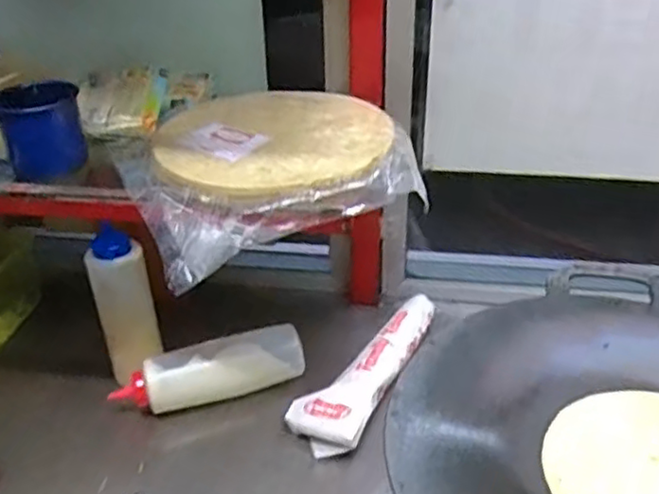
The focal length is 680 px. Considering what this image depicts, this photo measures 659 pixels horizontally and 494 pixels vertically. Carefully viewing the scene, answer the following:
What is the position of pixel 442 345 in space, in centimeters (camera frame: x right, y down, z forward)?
(9.7, 8.5, 58.7)

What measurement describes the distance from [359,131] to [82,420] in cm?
45.7

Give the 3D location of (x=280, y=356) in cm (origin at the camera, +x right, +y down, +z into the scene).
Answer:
(-5.7, 12.6, 78.3)

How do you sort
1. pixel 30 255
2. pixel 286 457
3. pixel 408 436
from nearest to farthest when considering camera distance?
pixel 408 436 < pixel 286 457 < pixel 30 255

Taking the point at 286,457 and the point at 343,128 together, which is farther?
the point at 286,457

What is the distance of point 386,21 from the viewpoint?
730mm

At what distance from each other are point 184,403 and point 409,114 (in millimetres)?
416

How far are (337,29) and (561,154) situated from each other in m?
0.293

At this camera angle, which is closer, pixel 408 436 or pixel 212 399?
pixel 408 436

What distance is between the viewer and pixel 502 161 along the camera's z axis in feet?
2.658

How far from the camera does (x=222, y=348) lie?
2.461 feet

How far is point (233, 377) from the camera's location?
2.497ft

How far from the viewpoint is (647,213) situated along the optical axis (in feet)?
2.890

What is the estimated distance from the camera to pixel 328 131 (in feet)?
2.074

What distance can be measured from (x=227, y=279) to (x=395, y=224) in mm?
248

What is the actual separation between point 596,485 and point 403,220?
0.450 m

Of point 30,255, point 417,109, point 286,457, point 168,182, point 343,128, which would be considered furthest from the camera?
point 30,255

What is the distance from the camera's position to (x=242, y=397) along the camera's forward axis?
31.10 inches

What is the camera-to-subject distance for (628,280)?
2.094ft

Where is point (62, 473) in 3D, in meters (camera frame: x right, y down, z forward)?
(-0.272, 0.231, 0.681)

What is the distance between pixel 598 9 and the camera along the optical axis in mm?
698

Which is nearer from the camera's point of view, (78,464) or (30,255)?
(78,464)

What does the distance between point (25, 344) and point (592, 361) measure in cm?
73.1
